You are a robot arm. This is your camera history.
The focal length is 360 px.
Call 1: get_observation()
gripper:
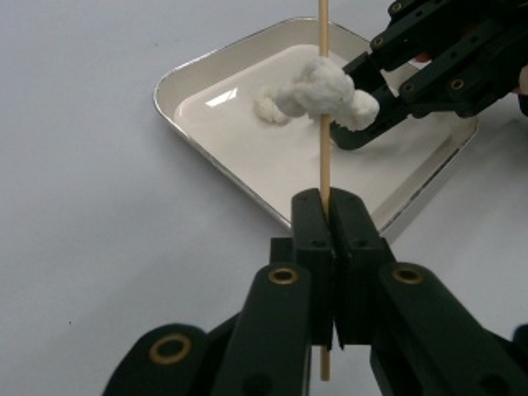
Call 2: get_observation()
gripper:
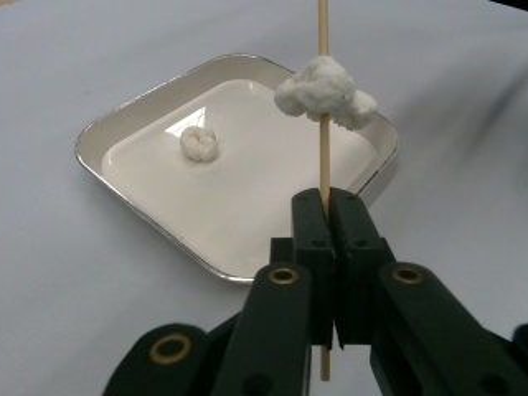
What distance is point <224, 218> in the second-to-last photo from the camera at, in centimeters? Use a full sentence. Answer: The distance between the camera and point <224, 218> in the second-to-last photo comes out to 17.6 cm.
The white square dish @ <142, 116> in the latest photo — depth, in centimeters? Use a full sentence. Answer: The depth of the white square dish @ <142, 116> in the latest photo is 23.7 cm.
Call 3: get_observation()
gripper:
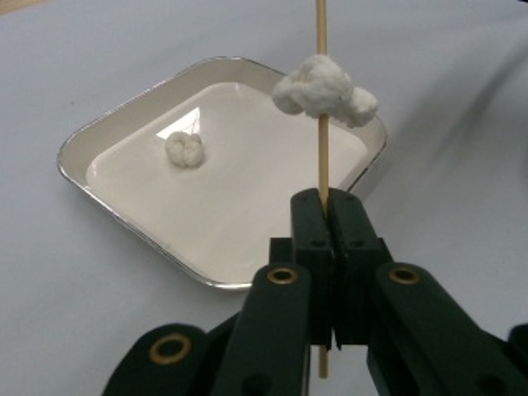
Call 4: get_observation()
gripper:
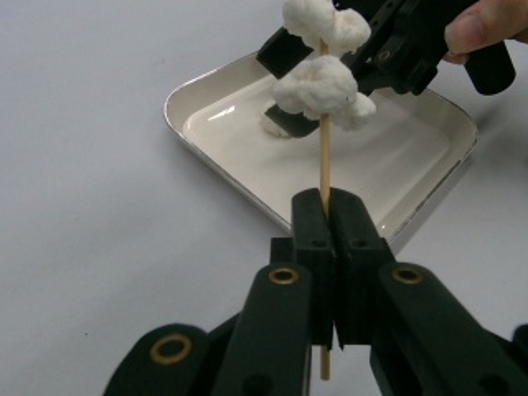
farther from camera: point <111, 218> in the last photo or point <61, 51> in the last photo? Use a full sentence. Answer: Of point <111, 218> in the last photo and point <61, 51> in the last photo, the one with the larger depth is point <61, 51> in the last photo.
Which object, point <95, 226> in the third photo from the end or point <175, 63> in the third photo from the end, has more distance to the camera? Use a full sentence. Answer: Of point <95, 226> in the third photo from the end and point <175, 63> in the third photo from the end, the one with the larger depth is point <175, 63> in the third photo from the end.
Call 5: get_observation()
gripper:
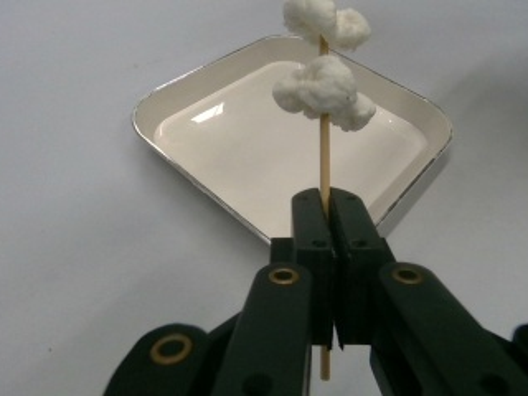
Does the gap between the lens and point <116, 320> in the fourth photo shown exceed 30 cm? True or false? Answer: false
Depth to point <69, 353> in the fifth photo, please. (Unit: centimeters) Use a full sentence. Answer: As far as I can tell, point <69, 353> in the fifth photo is 14.3 cm from the camera.
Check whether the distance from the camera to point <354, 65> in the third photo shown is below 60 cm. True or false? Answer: true
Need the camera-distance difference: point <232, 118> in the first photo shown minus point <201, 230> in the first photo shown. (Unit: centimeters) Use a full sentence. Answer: The offset in depth of point <232, 118> in the first photo shown relative to point <201, 230> in the first photo shown is 4.3 cm.
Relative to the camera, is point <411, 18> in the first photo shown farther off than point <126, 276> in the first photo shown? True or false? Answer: true
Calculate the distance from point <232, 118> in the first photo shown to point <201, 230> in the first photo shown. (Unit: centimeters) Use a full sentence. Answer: The estimated distance from point <201, 230> in the first photo shown to point <232, 118> in the first photo shown is 7.7 cm.
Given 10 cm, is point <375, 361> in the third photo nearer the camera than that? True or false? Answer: true
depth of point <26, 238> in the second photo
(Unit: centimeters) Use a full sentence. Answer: Point <26, 238> in the second photo sits 18.7 cm from the camera.
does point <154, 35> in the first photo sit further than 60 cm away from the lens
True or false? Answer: false
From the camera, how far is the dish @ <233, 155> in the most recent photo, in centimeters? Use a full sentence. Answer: Looking through the camera, the dish @ <233, 155> in the most recent photo is about 20.9 cm away.
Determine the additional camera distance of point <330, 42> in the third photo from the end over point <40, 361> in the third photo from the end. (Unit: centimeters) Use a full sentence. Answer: Compared with point <40, 361> in the third photo from the end, point <330, 42> in the third photo from the end is farther from the lens by 17.6 cm.
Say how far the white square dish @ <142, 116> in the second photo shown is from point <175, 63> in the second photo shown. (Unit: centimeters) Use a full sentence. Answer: The actual distance between the white square dish @ <142, 116> in the second photo shown and point <175, 63> in the second photo shown is close to 8.3 cm.
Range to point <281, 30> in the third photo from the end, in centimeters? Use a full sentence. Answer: Along the camera's viewing axis, point <281, 30> in the third photo from the end is 34.2 cm out.
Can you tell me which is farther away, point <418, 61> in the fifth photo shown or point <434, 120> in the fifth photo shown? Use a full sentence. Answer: In terms of distance to the camera, between point <418, 61> in the fifth photo shown and point <434, 120> in the fifth photo shown the larger belongs to point <418, 61> in the fifth photo shown.
